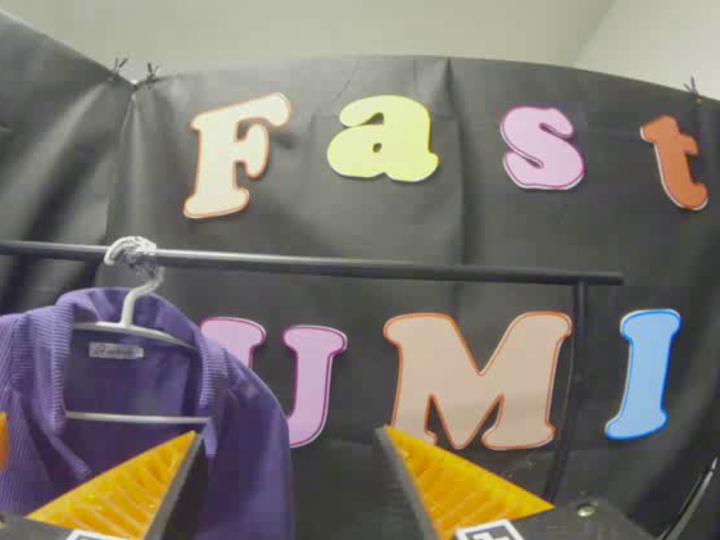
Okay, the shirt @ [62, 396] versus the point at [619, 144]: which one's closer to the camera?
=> Closer: the shirt @ [62, 396]
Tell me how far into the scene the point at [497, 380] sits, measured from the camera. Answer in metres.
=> Depth: 0.679 metres.
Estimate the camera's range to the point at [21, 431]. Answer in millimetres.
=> Approximately 212 millimetres.
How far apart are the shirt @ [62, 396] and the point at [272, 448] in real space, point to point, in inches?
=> Best guess: 10.0 inches.
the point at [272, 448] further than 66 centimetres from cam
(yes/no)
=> No
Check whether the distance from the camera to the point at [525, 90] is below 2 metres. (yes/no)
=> Yes
